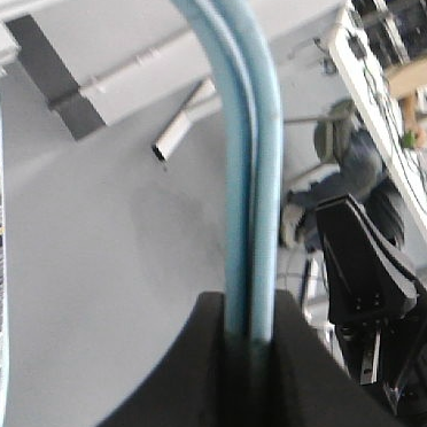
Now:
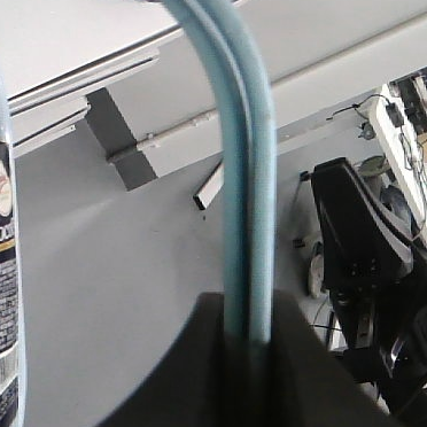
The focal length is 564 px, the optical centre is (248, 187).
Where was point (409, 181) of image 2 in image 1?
[373, 116]
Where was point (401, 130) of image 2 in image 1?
[364, 63]
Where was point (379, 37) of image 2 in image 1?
out of view
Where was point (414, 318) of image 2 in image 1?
moved
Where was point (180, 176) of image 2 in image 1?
[134, 124]
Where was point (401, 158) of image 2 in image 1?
[364, 93]
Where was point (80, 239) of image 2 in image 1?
[25, 193]
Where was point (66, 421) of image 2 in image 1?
[19, 383]
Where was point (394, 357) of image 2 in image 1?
moved
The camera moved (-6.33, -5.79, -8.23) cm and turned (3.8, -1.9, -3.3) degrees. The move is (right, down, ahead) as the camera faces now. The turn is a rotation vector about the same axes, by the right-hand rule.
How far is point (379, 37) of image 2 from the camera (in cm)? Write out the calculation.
In image 1: out of view, so can't triangulate
Depth: about 130.2 cm
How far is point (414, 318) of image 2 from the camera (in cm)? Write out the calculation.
In image 1: it moved, so can't triangulate
Depth: about 33.5 cm
